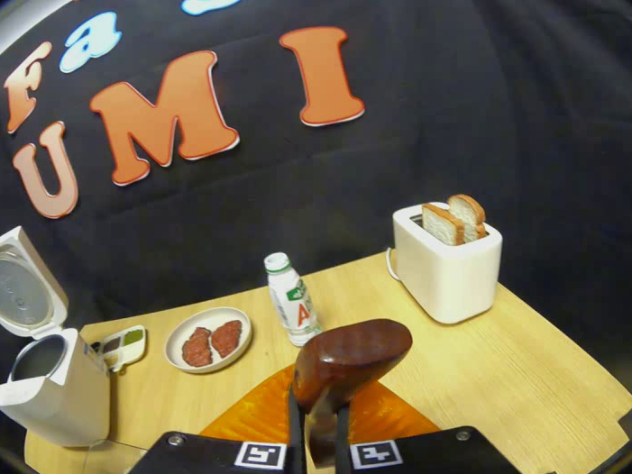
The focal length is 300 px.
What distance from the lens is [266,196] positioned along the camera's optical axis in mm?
696

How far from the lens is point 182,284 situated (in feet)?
2.516

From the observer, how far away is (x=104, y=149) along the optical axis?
57.2 cm

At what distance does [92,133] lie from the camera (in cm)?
54.5

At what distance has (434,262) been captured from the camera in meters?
0.396

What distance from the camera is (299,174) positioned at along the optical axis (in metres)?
0.683

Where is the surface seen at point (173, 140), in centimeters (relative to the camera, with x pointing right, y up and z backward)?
(-34.5, 26.6, -60.1)

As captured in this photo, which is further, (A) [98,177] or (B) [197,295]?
(B) [197,295]

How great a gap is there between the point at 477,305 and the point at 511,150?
617 millimetres

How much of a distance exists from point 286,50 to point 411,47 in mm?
329

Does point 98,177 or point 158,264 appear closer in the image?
point 98,177

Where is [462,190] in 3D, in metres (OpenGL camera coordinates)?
(0.427, 0.154, -0.757)

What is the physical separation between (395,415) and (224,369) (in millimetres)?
466

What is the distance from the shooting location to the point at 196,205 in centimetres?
67.9

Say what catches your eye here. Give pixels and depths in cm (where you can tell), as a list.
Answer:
- toaster (447, 262): 37.1 cm
- wooden spoon (349, 361)
- meat plate (206, 338): 54.0 cm
- rice cooker (50, 385)

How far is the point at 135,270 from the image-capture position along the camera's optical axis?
2.390 ft

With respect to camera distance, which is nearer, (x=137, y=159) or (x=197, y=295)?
(x=137, y=159)
